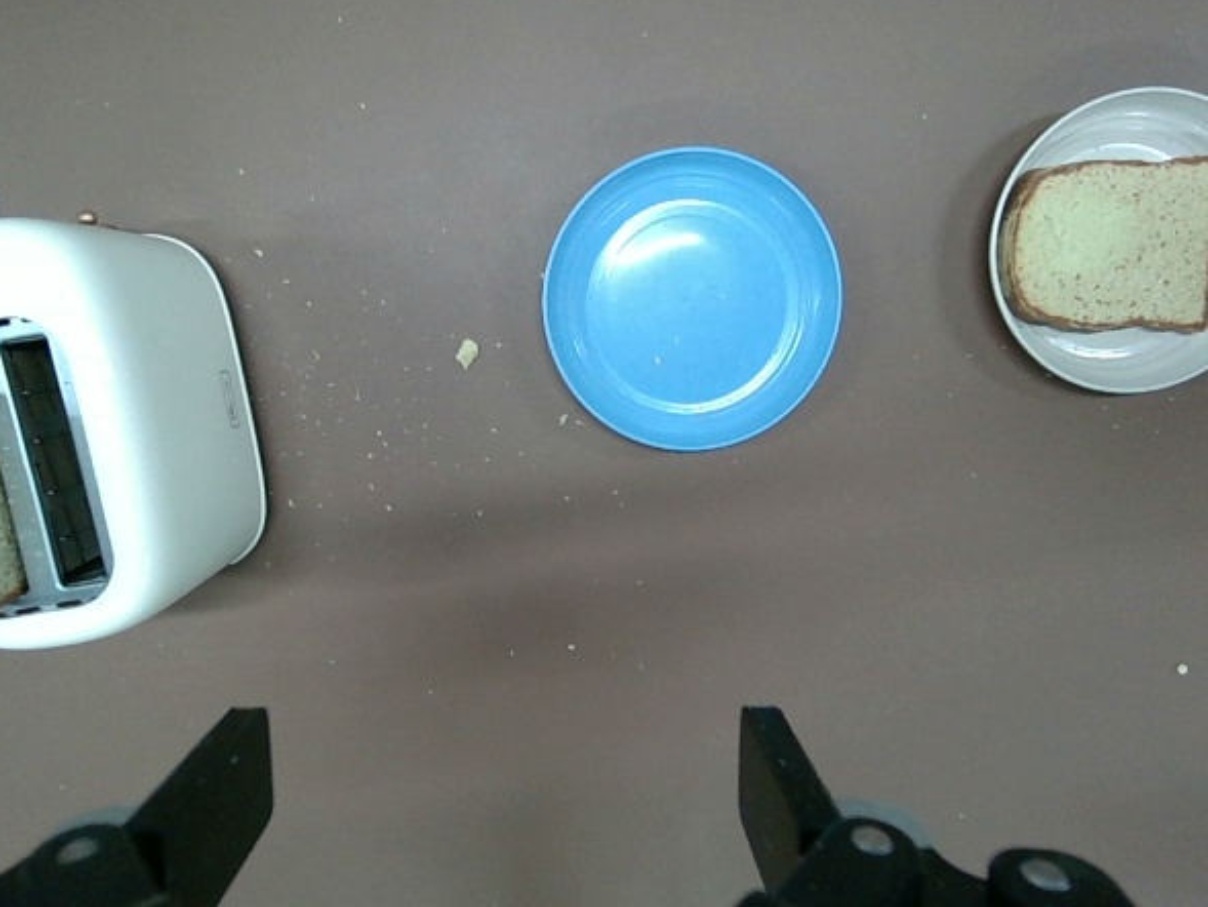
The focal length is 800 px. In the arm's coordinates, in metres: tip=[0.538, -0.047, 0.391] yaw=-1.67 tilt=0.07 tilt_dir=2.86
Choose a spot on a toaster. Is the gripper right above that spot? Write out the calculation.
Toaster: at (93, 341)
Where the gripper would land: (551, 421)
Error right in the picture: about -0.223 m
Error up in the picture: about 0.070 m
Picture right, in the arm's axes = (cos(yaw), sin(yaw)) = (cos(-1.67), sin(-1.67)) = (-0.099, -0.995)
Picture up, in the arm's axes = (-sin(yaw), cos(yaw)) = (0.995, -0.099)
Move = error right * picture right + error up * picture up = -0.223 * (-0.099, -0.995) + 0.070 * (0.995, -0.099) = (0.092, 0.215) m
Target = tip + move = (0.538, -0.047) + (0.092, 0.215) = (0.630, 0.168) m
Distance to move = sqrt(0.092^2 + 0.215^2) = 0.234 m
Lined up (within 0.02 m)? 0.234 >= 0.02, so no
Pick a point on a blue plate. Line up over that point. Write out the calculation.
Blue plate: at (696, 282)
Where the gripper would land: (551, 421)
Error right in the picture: about 0.100 m
Error up in the picture: about 0.094 m
Picture right, in the arm's axes = (cos(yaw), sin(yaw)) = (cos(-1.67), sin(-1.67)) = (-0.099, -0.995)
Picture up, in the arm's axes = (-sin(yaw), cos(yaw)) = (0.995, -0.099)
Move = error right * picture right + error up * picture up = 0.100 * (-0.099, -0.995) + 0.094 * (0.995, -0.099) = (0.084, -0.109) m
Target = tip + move = (0.538, -0.047) + (0.084, -0.109) = (0.622, -0.156) m
Distance to move = sqrt(0.084^2 + (-0.109)^2) = 0.138 m
Lined up before moving (within 0.02 m)? 0.138 >= 0.02, so no
